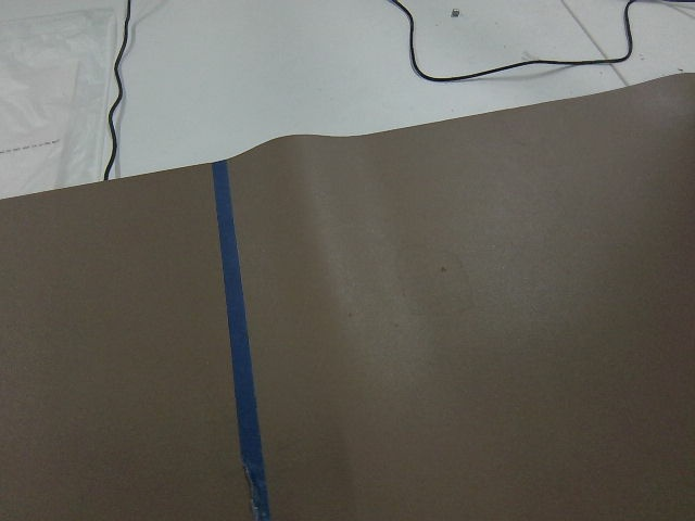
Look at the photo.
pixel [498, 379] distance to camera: 259 millimeters.
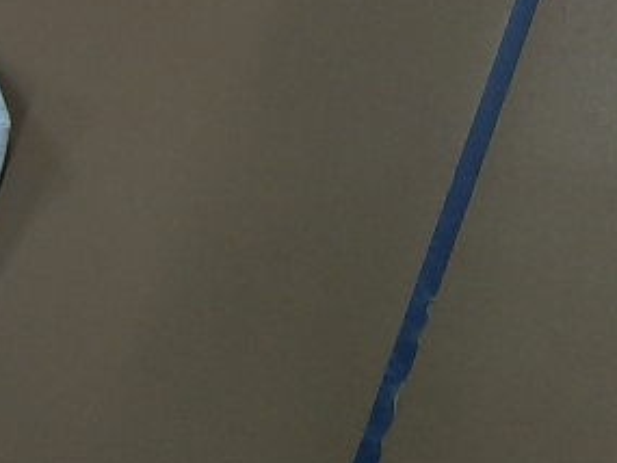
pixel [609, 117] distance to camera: 433 millimeters.
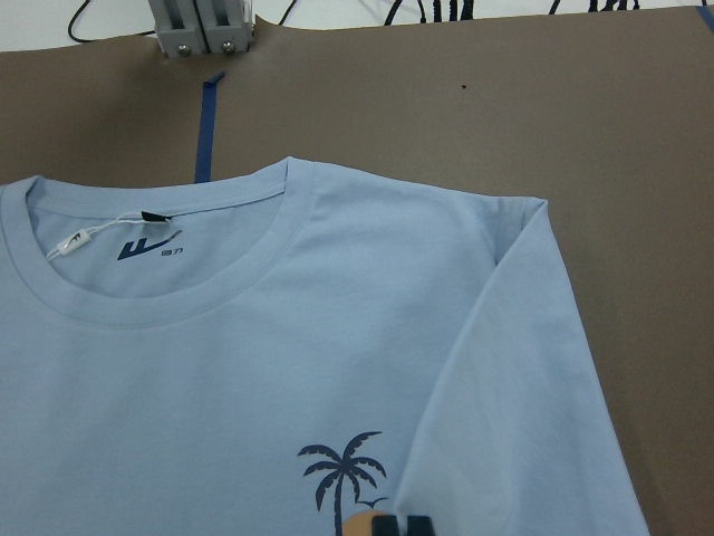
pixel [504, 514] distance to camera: 218 millimeters.
